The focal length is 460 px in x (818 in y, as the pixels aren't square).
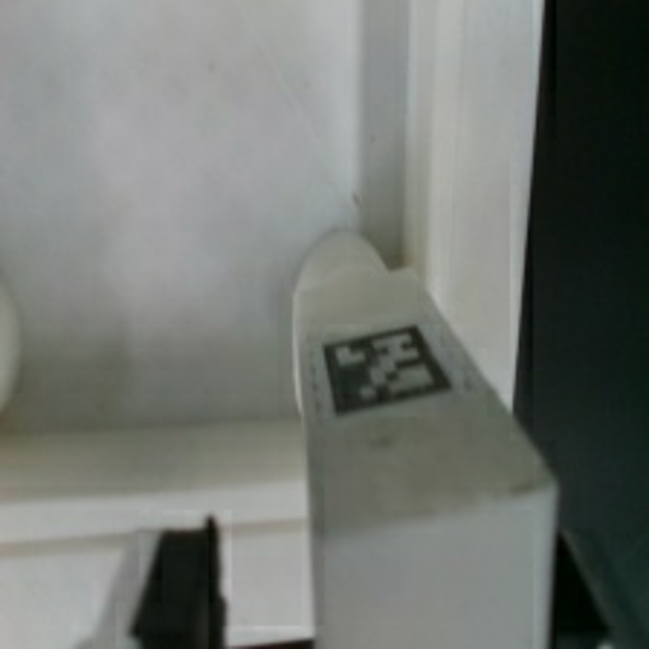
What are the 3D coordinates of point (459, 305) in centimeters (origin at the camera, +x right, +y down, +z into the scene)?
(3.5, -0.2, 12.4)

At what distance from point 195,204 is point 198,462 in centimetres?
4.3

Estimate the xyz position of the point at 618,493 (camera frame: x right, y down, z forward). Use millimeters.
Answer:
(109, 37, 174)

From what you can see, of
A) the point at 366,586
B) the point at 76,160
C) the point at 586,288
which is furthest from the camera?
the point at 586,288

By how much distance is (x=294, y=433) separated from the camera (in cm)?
14.5

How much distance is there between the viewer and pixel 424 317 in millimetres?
98

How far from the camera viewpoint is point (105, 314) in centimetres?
14.1

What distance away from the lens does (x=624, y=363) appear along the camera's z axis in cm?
16.4

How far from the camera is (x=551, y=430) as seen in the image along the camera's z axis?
0.17m

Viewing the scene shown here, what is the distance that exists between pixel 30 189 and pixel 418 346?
11.5cm

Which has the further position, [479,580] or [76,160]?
[76,160]

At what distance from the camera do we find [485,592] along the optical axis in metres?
0.06

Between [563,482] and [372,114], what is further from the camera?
[563,482]

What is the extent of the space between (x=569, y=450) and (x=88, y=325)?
0.544ft

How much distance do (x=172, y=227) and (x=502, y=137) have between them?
0.10 metres

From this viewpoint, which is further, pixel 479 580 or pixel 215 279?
pixel 215 279

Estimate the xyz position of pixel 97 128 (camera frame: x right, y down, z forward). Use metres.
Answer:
(-0.067, -0.031, 0.132)

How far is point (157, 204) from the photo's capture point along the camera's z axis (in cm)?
13.7

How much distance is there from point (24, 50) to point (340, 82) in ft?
0.29

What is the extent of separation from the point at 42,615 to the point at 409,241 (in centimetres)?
12.1

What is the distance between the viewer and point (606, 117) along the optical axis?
148 mm

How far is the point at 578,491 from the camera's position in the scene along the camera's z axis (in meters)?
0.17

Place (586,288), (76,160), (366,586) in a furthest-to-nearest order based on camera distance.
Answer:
1. (586,288)
2. (76,160)
3. (366,586)
